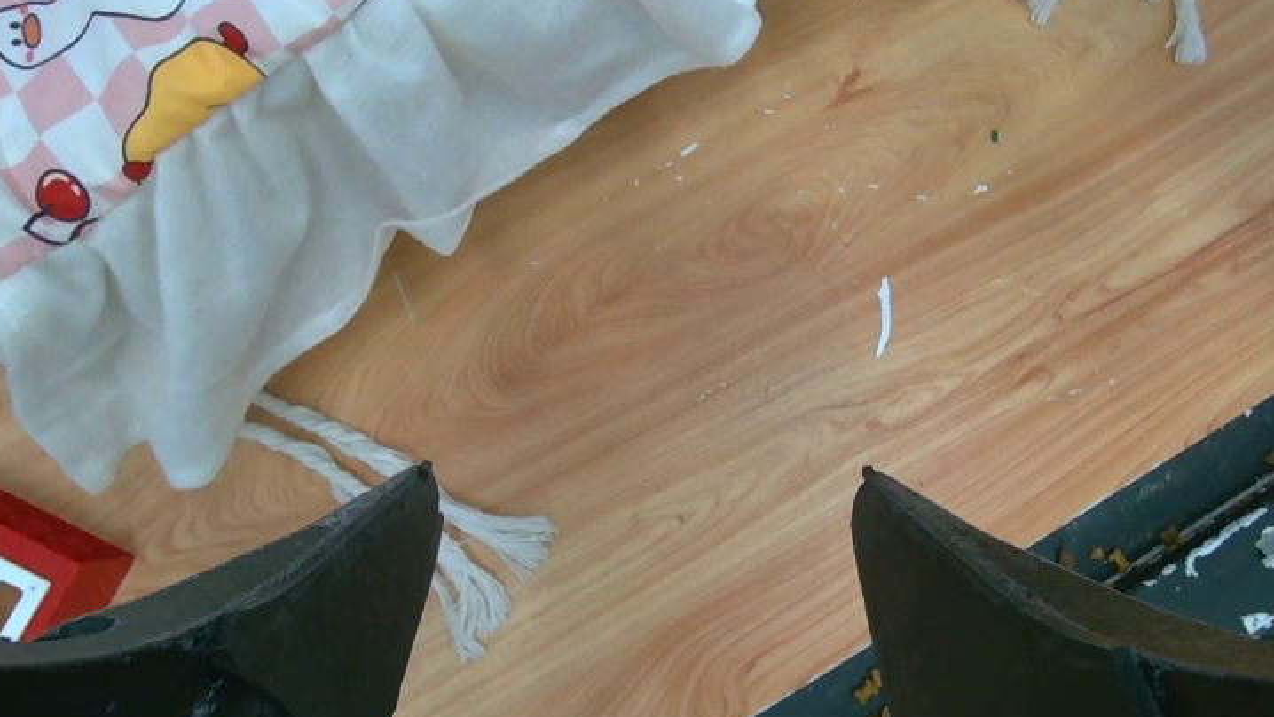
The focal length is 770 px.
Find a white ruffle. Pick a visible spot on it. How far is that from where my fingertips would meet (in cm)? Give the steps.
Where the fingertips would meet: at (645, 485), depth ≈ 14.9 cm
White ruffle: at (485, 59), depth ≈ 22.0 cm
Forward = object depth − fingertip depth = 22.0 − 14.9 = 7.1 cm
Right of the fingertips ≈ -4.7 cm
Down from the fingertips ≈ -11.4 cm
Total distance = √(forward² + right² + down²) = √(7.1² + (-4.7)² + (-11.4)²) = 14.2 cm
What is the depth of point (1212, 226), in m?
0.33
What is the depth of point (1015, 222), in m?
0.33
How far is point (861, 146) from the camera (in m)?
0.33
